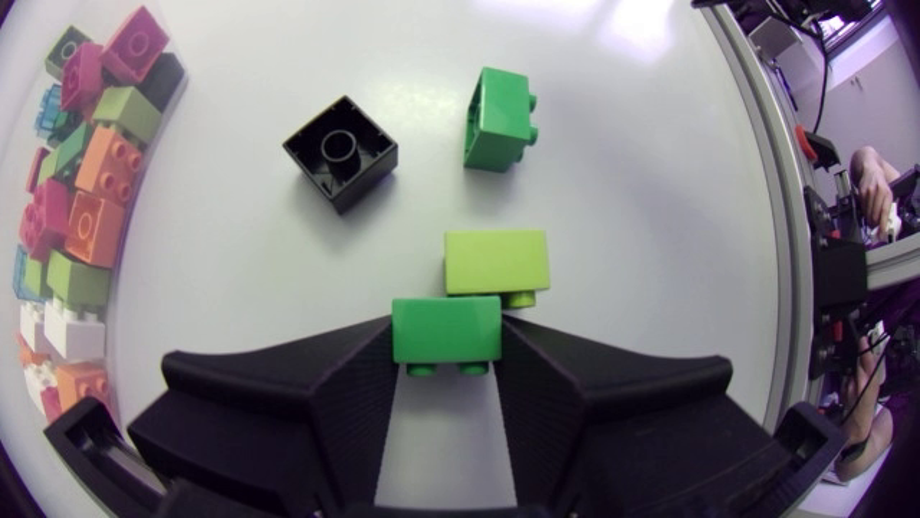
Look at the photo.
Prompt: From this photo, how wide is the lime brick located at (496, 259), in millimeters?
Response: Roughly 19 mm.

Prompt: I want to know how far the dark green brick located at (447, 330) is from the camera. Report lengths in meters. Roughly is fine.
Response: It's 0.09 m away.

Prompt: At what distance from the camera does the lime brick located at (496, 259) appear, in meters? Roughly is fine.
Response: 0.09 m, roughly.

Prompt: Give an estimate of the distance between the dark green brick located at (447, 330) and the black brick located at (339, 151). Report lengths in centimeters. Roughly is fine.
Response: I get 8 cm.

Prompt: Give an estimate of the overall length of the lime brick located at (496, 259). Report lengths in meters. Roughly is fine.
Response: It comes to about 0.03 m.

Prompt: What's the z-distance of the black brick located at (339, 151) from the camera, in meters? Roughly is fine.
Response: That's 0.12 m.

